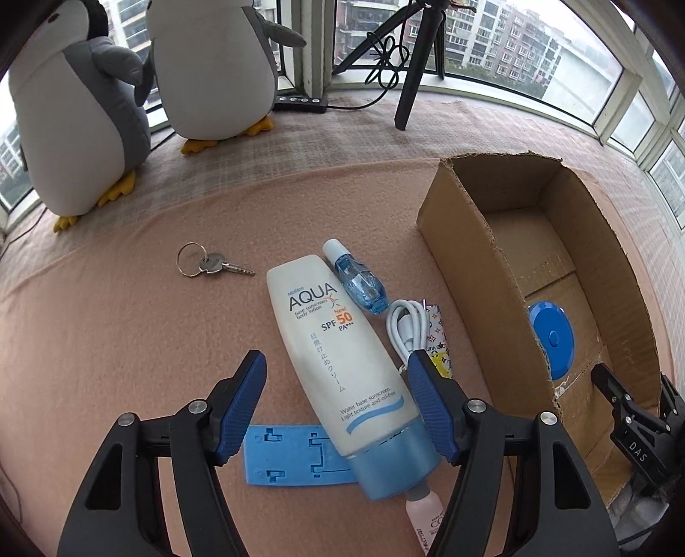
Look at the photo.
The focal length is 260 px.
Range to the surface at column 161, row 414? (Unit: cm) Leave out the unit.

12.5

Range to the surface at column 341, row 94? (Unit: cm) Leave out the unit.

27.9

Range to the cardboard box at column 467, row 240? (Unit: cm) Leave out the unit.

12.9

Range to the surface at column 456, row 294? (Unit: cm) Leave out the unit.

15.7

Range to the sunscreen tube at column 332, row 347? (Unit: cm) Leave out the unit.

12.4

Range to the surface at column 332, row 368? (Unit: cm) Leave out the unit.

11.8

